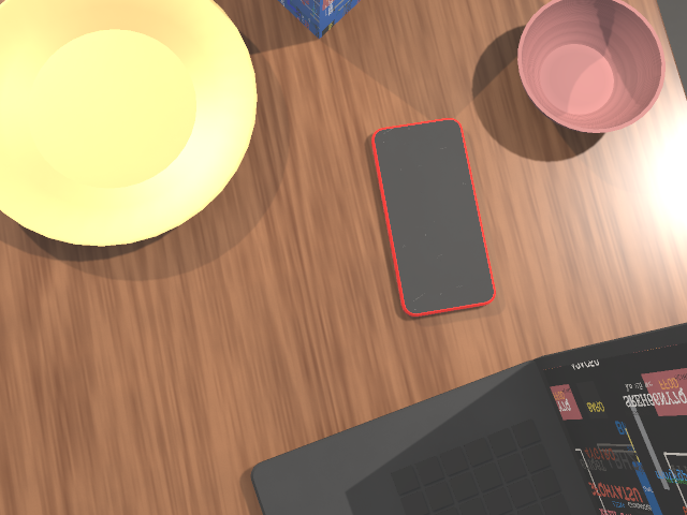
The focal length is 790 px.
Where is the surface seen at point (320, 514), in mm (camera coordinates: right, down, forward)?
(-16, 183, 560)

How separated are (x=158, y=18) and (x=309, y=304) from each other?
0.257 m

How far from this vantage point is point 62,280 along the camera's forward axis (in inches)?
23.34

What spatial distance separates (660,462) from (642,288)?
0.182 meters

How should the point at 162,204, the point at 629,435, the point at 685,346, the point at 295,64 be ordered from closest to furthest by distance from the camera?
the point at 685,346 → the point at 629,435 → the point at 162,204 → the point at 295,64

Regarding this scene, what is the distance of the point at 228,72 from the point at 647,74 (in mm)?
328

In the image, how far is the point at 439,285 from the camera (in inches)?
23.43

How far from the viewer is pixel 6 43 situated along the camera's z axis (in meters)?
0.608

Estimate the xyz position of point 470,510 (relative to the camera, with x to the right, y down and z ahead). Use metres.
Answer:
(0.091, 0.181, 0.563)

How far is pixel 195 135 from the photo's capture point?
611mm

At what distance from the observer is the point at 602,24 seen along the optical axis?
2.056ft

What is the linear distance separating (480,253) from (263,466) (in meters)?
0.226

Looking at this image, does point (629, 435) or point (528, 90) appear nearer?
point (629, 435)

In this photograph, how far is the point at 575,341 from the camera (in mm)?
600

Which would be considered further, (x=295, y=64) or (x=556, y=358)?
(x=295, y=64)

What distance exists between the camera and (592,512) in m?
0.567

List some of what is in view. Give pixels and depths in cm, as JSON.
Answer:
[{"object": "bowl", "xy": [590, 64], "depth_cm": 63.6}, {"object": "plate", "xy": [119, 115], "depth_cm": 61.3}, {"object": "phone", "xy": [433, 217], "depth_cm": 60.4}]

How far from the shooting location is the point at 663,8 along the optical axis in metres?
1.437
